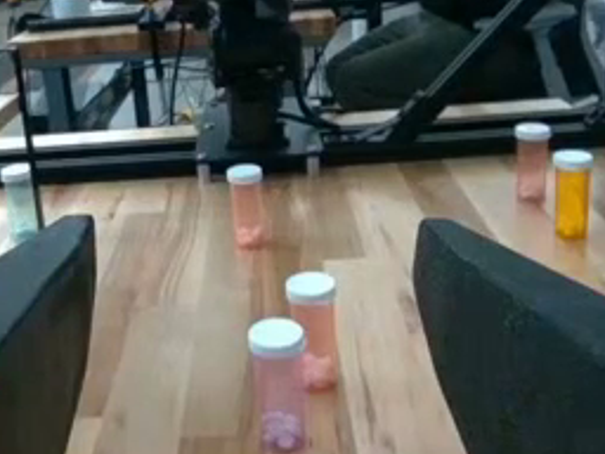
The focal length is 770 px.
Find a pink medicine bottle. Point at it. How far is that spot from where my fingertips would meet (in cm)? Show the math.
Where the fingertips would meet: at (272, 256), depth ≈ 11.0 cm
Pink medicine bottle: at (277, 339), depth ≈ 36.0 cm
Ahead = object depth - fingertip depth = 36.0 - 11.0 = 25.0 cm
Right of the fingertips ≈ 2.6 cm
Down from the fingertips ≈ 8.3 cm
Total distance = √(ahead² + right² + down²) = √(25.0² + 2.6² + 8.3²) = 26.5 cm
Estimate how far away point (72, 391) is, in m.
0.091
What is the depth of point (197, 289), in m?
0.545
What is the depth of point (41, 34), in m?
1.836
